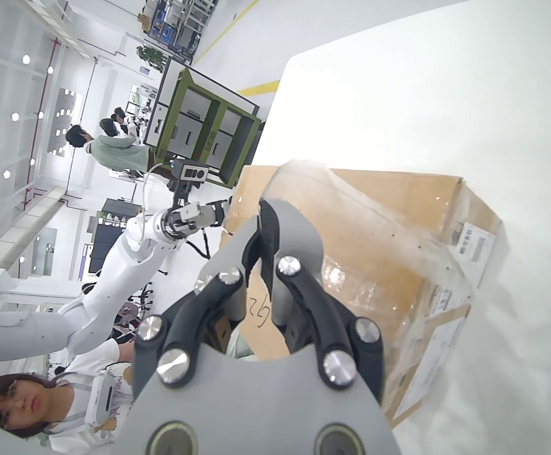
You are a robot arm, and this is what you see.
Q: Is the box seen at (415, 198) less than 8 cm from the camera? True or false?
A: False
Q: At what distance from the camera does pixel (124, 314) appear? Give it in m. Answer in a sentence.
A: The camera is separated from pixel (124, 314) by 3.369 m.
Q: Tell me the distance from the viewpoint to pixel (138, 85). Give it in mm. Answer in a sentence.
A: Along the camera's viewing axis, pixel (138, 85) is 5239 mm out.
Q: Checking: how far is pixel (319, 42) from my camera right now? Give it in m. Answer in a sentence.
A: The camera sees pixel (319, 42) at a depth of 1.602 m.
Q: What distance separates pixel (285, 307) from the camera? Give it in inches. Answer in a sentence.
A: The range from the camera to pixel (285, 307) is 3.4 in.
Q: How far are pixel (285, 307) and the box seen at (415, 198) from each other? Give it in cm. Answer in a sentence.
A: Measured in 3D, the distance from pixel (285, 307) to the box seen at (415, 198) is 13.3 cm.
